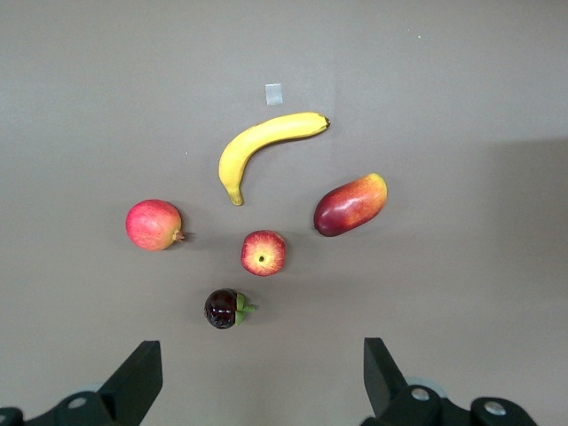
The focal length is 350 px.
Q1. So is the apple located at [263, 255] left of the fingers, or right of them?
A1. Left.

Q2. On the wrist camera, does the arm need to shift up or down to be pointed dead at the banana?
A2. Up.

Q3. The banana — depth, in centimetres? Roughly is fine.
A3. 50 cm.

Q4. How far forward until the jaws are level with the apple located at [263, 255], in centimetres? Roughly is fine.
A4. 33 cm.

